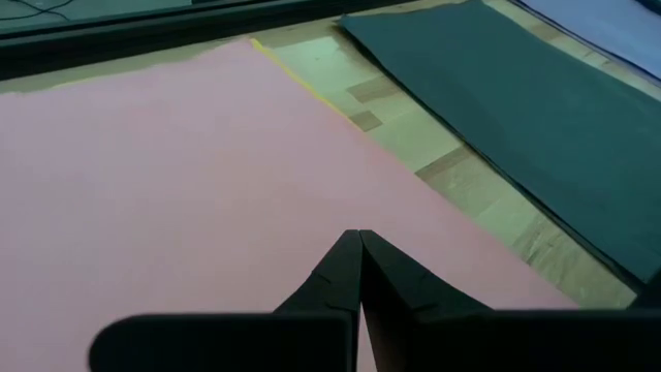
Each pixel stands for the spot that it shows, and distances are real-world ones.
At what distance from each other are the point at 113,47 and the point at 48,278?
16.3 cm

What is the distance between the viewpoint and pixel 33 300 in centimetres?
13.0

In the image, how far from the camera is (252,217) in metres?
0.170

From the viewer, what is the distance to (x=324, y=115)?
22.8cm

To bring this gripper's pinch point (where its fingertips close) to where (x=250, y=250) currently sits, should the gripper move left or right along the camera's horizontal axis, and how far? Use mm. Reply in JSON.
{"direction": "left", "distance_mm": 49}

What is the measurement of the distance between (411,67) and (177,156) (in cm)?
20.1

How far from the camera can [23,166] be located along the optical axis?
164 millimetres

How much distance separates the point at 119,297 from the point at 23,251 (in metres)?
0.047

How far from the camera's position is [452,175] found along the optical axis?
0.216m

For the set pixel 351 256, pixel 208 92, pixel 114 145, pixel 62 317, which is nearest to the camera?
pixel 351 256

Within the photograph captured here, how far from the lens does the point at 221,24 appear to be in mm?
264

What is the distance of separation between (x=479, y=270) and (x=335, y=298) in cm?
13.6

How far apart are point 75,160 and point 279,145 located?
0.349ft

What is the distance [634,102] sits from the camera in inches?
12.30

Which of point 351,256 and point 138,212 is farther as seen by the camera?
point 138,212

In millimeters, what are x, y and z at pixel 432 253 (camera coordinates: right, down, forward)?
(52, 34, 175)

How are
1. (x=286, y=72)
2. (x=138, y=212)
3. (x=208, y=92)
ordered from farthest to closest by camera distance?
(x=286, y=72) → (x=208, y=92) → (x=138, y=212)

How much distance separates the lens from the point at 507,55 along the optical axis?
33.1 cm

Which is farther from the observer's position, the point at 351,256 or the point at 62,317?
the point at 62,317

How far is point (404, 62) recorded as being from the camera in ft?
0.939

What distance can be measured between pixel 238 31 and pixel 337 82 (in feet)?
0.316

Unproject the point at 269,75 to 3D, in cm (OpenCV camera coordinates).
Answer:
(-4.7, -8.3, 24.4)

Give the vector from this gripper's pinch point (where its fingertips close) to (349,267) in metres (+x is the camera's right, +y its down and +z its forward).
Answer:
(-0.006, -0.001, -0.032)

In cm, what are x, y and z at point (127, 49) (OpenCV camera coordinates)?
(-14.2, -9.7, 23.0)

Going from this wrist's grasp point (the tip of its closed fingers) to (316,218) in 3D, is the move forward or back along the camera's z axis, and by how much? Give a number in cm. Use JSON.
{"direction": "forward", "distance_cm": 6.6}

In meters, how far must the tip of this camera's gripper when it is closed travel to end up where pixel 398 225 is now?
0.077

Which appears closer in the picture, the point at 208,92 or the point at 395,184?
the point at 395,184
